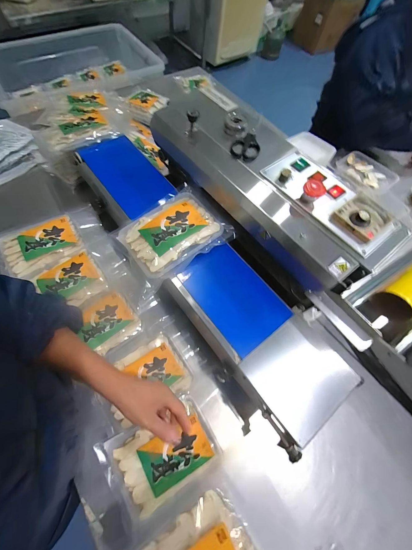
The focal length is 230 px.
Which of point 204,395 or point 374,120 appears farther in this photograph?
point 374,120

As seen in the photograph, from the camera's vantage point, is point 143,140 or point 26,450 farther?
point 143,140

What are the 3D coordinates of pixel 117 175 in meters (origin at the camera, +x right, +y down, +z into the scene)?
(-0.291, -0.324, 0.716)

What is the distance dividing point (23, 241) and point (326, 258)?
0.640m

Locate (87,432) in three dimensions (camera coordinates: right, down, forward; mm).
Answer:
(-232, 300, 432)

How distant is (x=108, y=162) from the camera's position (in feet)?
2.144

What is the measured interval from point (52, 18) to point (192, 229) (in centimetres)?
231.8

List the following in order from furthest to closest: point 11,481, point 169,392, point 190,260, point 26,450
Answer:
point 190,260 → point 169,392 → point 26,450 → point 11,481

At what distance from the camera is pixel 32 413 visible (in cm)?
24.5

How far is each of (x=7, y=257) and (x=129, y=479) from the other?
522mm

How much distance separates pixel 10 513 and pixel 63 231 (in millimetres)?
502

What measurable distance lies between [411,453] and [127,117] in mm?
1180

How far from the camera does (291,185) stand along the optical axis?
0.447 metres

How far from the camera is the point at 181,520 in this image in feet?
1.019

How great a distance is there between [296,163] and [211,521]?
58.3 cm

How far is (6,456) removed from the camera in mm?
190

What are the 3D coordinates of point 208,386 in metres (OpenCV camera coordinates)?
(0.001, 0.241, 0.513)

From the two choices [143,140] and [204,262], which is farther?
[143,140]

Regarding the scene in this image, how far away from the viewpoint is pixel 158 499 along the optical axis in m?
0.396

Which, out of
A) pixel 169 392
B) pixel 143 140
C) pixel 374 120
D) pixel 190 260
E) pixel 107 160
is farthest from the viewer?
pixel 374 120

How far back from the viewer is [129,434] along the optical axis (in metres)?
0.429

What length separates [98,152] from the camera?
601 mm

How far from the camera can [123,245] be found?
18.06 inches
